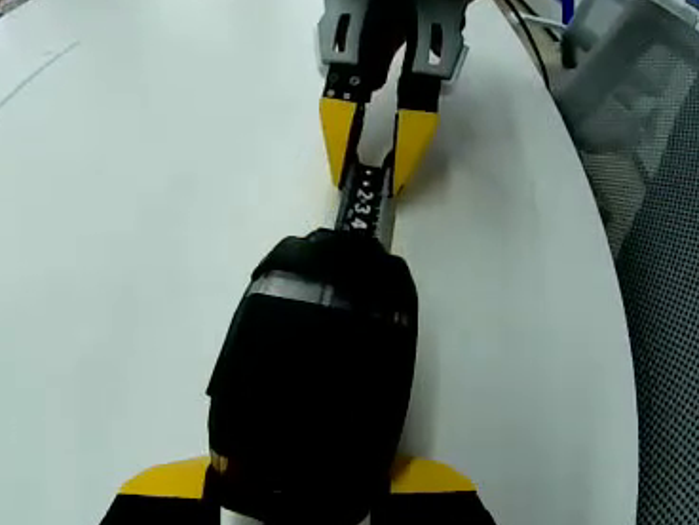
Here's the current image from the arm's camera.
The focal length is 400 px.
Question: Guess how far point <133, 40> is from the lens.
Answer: 15.1 inches

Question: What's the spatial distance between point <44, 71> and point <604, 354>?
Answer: 24.1 inches

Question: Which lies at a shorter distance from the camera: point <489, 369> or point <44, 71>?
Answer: Point <489, 369>

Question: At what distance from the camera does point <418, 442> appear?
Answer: 6.1 inches

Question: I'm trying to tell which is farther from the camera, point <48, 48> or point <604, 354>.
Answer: Point <48, 48>

